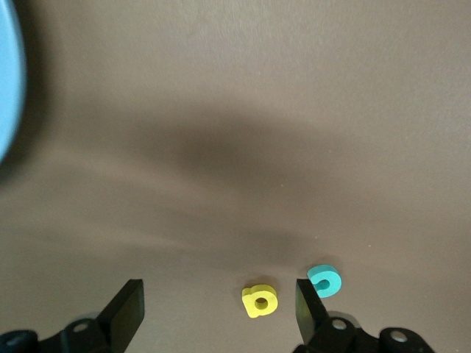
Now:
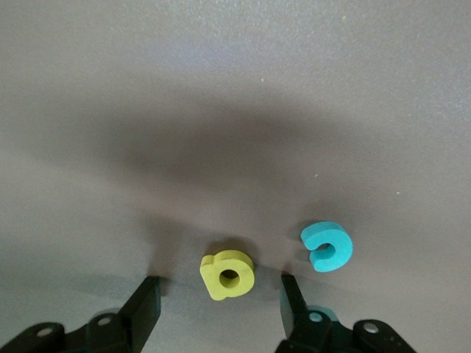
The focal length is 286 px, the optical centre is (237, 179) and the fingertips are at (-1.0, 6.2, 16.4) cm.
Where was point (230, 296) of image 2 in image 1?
[261, 315]
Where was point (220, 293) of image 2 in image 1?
[255, 312]
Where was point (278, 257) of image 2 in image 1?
[293, 288]
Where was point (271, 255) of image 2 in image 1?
[288, 287]
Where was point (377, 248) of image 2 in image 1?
[358, 282]
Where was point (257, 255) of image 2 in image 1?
[279, 287]
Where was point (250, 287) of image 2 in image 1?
[275, 308]
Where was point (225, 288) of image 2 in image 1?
[258, 309]
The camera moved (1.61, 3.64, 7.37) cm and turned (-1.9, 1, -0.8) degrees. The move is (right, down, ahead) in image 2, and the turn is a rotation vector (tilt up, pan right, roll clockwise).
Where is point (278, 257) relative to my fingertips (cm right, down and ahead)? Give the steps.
In image 1: (293, 288)
Lens distortion: small
Corrected for the turn = (293, 288) rotated by (1.9, -1, 0.8) degrees = (286, 278)
Parallax in y = 278 - 257 = 21 px
Pixels from centre = 278 - 179 = 99 px
Depth = (focal length * move down - pixels from centre * move ahead) / parallax = (286 * 3.64 - 99 * 7.37) / 21 = (1041.04 - 729.63) / 21 = 311.41 / 21 = 14.8 cm
Right of the camera = (x - centre x) * depth / focal length = (278 - 237) * 14.8 / 286 = 2.1 cm
Down from the camera = (y - centre y) * depth / focal length = (257 - 179) * 14.8 / 286 = 4.0 cm
From the fingertips = (right, down, depth) - fingertips = (2.1, 4.0, 14.8) - (-1.0, 6.2, 16.4) = (3.1, -2.2, -1.6) cm
Between the fingers? no
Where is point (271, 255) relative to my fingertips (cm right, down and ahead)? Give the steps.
In image 1: (288, 287)
Lens distortion: small
Corrected for the turn = (288, 287) rotated by (1.9, -1, 0.8) degrees = (281, 277)
Parallax in y = 277 - 255 = 22 px
Pixels from centre = 277 - 179 = 98 px
Depth = (focal length * move down - pixels from centre * move ahead) / parallax = (286 * 3.64 - 98 * 7.37) / 22 = (1041.04 - 722.26) / 22 = 318.78 / 22 = 14.5 cm
Right of the camera = (x - centre x) * depth / focal length = (271 - 237) * 14.5 / 286 = 1.7 cm
Down from the camera = (y - centre y) * depth / focal length = (255 - 179) * 14.5 / 286 = 3.9 cm
From the fingertips = (right, down, depth) - fingertips = (1.7, 3.9, 14.5) - (-1.0, 6.2, 16.4) = (2.7, -2.3, -1.9) cm
Between the fingers? no
